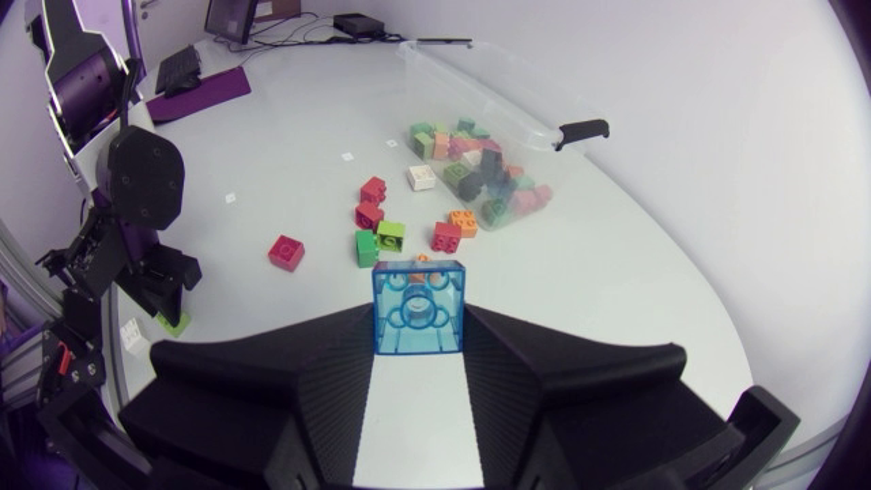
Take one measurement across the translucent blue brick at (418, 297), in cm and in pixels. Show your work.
Real size ≈ 3.2 cm
Opposite edges: (418, 261), (420, 354)
Size in the image = sqrt((420 - 418)^2 + (354 - 261)^2) = 93 px
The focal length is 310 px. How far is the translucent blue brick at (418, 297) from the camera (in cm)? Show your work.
Distance from the camera = focal length * real size / size in the image = 310 * 3.2 / 93 = 10.7 cm
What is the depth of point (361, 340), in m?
0.082
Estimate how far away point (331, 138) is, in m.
0.513
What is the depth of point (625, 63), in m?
0.446
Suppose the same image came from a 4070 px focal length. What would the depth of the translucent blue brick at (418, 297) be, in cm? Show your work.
Distance from the camera = focal length * real size / size in the image = 4070 * 3.2 / 93 = 140.0 cm
